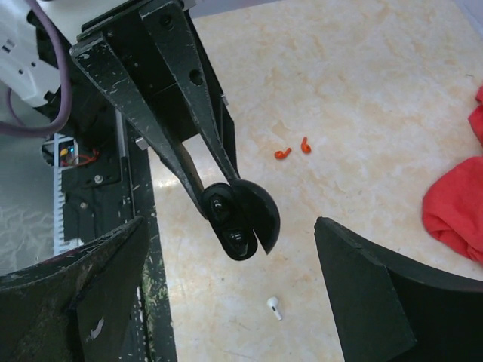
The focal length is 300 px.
Question: Exercise: find the lateral displacement from the fingertips to the red cloth located at (453, 200). I need it in m. Round it. Just the number. Use signs: + is right.
Answer: 0.33

Question: Estimate how far the white earbud sits to the left or right of the gripper tips. I need it in m. Round it. Just the number. Count right as positive.
Answer: 0.05

Question: Depth estimate for the red cloth located at (453, 200), please. I need it in m. Round it. Just the number.
Answer: 0.45

Question: With 0.047 m more along my pointing direction, would I still be short of the white earbud? Reply YES or NO.
Answer: YES

